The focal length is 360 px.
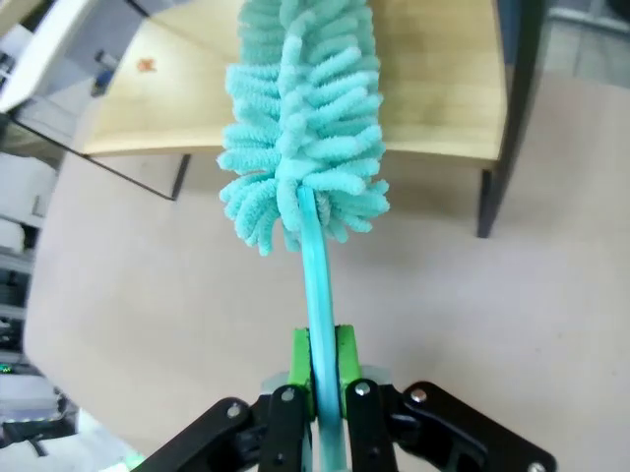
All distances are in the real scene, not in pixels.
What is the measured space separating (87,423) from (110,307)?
1.288ft

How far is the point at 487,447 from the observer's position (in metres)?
0.074

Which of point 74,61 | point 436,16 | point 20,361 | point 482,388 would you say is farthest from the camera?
point 74,61

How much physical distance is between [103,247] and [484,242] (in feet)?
1.779

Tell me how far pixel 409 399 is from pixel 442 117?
0.529 feet

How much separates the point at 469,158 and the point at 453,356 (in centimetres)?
20.1

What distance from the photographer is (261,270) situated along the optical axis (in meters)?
0.395

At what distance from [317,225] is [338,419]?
69mm

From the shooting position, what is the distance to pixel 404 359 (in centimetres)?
32.1

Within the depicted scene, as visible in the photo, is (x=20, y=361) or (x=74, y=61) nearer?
(x=20, y=361)

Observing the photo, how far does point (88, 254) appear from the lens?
52.0 centimetres

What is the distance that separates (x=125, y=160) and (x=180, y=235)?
0.209m

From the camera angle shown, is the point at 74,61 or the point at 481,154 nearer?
the point at 481,154

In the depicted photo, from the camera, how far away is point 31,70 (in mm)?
994

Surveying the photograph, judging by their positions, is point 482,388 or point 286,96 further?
point 482,388

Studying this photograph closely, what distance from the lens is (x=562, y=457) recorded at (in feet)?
0.784

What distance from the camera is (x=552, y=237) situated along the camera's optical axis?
294mm

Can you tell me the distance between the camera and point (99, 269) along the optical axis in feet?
1.641

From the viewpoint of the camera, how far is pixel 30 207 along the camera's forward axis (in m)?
2.250

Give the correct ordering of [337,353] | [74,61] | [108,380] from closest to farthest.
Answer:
[337,353] < [108,380] < [74,61]

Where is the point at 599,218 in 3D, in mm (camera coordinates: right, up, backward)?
(288, 24, -277)

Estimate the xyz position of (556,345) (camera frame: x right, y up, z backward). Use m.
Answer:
(0.227, -0.097, -0.271)

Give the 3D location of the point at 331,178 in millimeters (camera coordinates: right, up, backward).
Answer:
(5, 22, -120)
